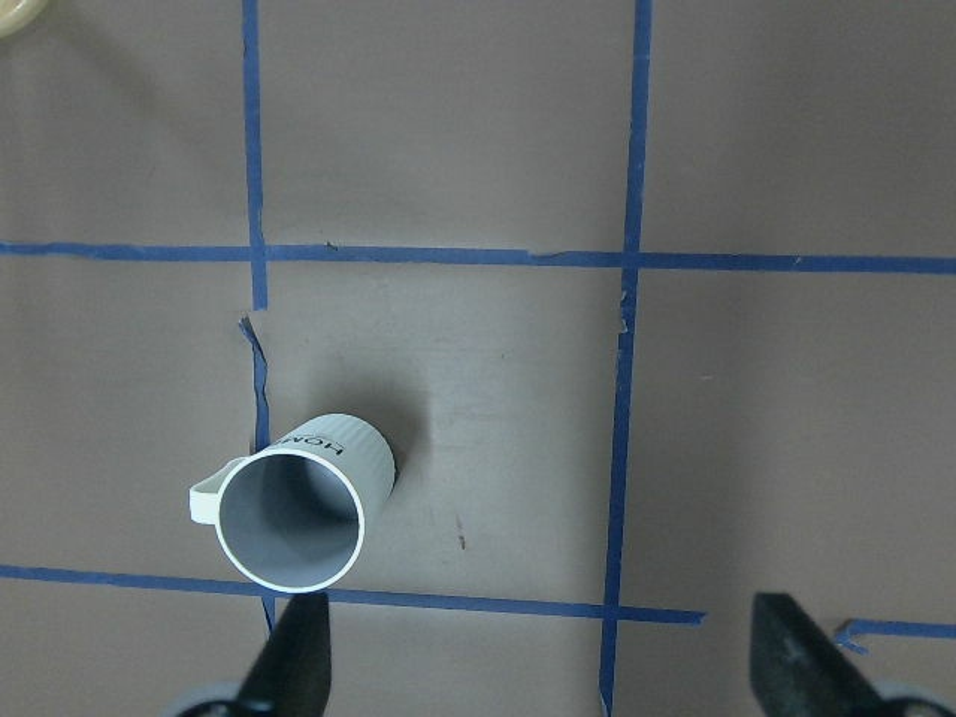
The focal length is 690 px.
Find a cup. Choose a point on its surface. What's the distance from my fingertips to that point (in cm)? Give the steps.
Where the fingertips would meet: at (535, 609), depth ≈ 16.0 cm
Cup: at (293, 507), depth ≈ 46.0 cm
Ahead = object depth − fingertip depth = 46.0 − 16.0 = 30.0 cm
Right of the fingertips ≈ -13.8 cm
Down from the fingertips ≈ 3.9 cm
Straight-line distance = √(ahead² + right² + down²) = √(30.0² + (-13.8)² + 3.9²) = 33.3 cm
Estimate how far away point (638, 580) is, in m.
0.470
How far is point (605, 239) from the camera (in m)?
0.436
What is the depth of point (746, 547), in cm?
45.9
